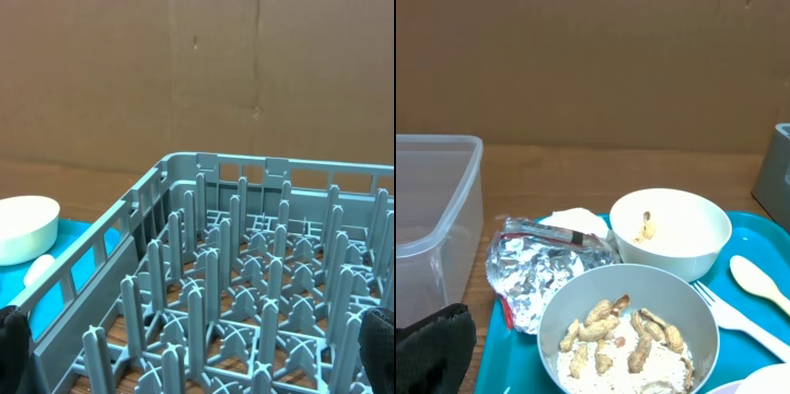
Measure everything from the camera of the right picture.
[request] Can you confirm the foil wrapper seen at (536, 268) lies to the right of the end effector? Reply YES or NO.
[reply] NO
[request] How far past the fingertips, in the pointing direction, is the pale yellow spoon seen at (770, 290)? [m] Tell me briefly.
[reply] 0.187 metres.
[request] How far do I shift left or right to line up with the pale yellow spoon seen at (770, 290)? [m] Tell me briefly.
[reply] 0.118 metres right, approximately.
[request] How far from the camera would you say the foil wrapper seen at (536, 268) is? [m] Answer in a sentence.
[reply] The depth is 0.289 metres.
